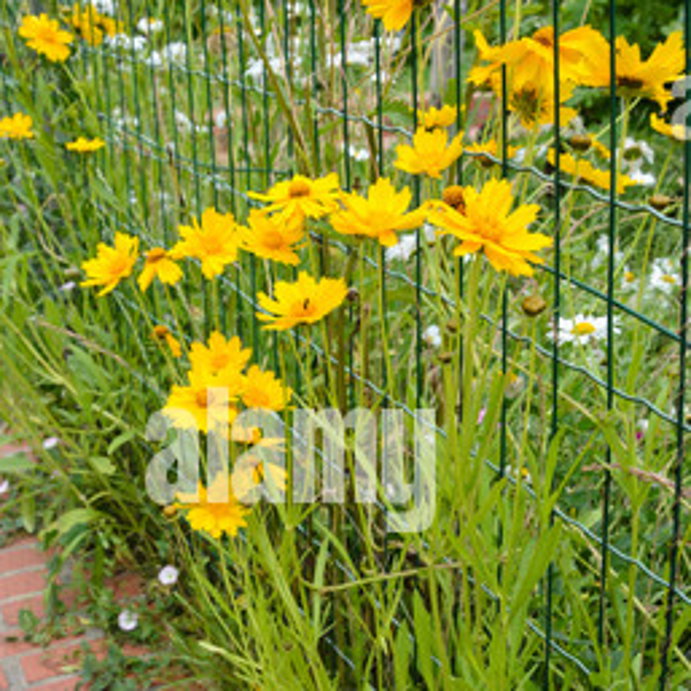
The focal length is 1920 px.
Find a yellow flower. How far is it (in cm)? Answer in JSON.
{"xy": [493, 227], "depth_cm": 112.1}
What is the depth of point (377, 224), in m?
1.21
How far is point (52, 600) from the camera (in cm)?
203.9
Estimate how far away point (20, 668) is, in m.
1.95
